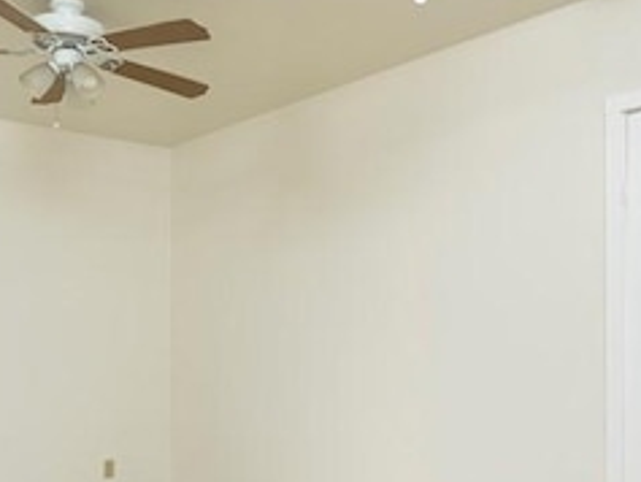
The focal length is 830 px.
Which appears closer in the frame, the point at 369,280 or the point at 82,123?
the point at 369,280

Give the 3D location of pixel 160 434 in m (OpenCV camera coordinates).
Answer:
(-1.07, 1.30, 5.42)

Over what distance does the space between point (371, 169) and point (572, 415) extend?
1592 mm

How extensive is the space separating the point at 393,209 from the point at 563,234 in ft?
3.09

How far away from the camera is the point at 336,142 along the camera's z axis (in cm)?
445

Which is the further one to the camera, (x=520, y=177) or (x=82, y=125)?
(x=82, y=125)

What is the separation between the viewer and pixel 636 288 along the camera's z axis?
3.16 metres

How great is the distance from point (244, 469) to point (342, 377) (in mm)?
1024

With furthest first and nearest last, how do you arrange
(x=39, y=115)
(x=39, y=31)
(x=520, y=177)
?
1. (x=39, y=115)
2. (x=520, y=177)
3. (x=39, y=31)

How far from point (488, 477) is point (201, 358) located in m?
2.30

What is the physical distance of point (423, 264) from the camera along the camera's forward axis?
393 centimetres

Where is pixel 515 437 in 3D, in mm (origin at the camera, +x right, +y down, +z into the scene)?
(811, 828, 3466)

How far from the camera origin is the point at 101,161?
5336mm

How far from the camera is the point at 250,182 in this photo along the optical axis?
5010 mm

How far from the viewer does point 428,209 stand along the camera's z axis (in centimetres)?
393

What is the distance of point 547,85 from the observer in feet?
11.5

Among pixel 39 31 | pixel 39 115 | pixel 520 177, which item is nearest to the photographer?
pixel 39 31

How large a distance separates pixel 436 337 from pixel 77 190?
259 cm

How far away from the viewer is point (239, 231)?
5.06 metres

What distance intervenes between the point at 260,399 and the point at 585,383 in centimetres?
209

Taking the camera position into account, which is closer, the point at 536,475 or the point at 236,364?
the point at 536,475

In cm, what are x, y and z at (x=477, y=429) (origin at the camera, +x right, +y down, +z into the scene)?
(68, 83, 361)

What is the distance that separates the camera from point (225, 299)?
5.12 m
